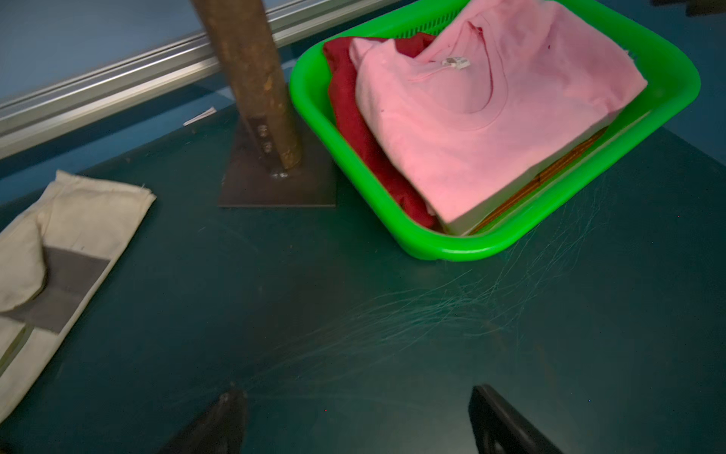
Can you tell if point (404, 390) is more than 40 centimeters away from the camera? Reply YES or NO. Answer: NO.
Identify the one closer to the camera: point (471, 331) or point (576, 223). Reply in plain English. Answer: Point (471, 331) is nearer the lens.
Checking: how far is point (618, 252) from my camera right now? Reply in plain English. Answer: Somewhere near 27.2 centimeters.
Give me the range from the camera to point (172, 77). Reply in plain English. Answer: The camera is 28.9 centimeters from point (172, 77).
Guess how far point (407, 127) is from the lens. Reply in plain English. Answer: Somewhere near 23.1 centimeters.
